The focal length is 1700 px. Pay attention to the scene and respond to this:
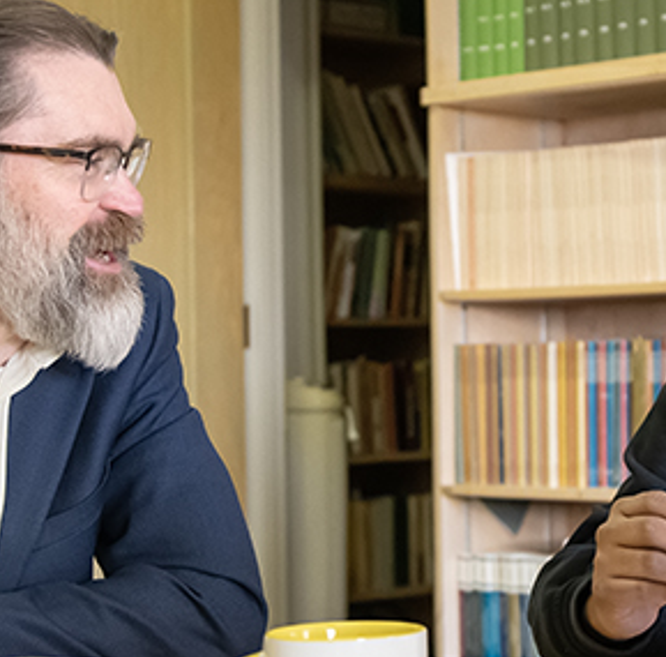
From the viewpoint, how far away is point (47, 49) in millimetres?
1809

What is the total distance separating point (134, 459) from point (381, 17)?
363cm

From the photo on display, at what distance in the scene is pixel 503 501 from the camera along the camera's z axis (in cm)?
339

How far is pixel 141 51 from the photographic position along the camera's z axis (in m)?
3.90

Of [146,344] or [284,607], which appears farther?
[284,607]

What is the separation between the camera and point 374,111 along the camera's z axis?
520 centimetres

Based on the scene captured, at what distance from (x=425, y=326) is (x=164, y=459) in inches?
140

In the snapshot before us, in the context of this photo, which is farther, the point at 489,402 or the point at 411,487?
the point at 411,487

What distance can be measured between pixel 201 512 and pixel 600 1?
172 centimetres

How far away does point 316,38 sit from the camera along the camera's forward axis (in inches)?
180

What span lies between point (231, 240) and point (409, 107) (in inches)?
57.4

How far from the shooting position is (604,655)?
4.64 feet

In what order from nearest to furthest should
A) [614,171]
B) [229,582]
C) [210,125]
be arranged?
[229,582], [614,171], [210,125]

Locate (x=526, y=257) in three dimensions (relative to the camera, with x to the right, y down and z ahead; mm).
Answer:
(371, -137, 3228)

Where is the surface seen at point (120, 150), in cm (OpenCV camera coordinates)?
(-23, -19, 186)

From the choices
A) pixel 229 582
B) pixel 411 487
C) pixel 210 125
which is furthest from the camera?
pixel 411 487

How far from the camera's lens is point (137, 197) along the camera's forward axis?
1875 millimetres

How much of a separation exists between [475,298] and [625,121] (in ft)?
1.63

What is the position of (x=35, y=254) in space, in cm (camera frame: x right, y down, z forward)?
(-30, -8, 176)

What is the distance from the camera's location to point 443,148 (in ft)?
10.8

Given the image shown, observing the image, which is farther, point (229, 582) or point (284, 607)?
point (284, 607)

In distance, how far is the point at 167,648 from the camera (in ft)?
5.10

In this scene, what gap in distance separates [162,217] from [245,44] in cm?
50
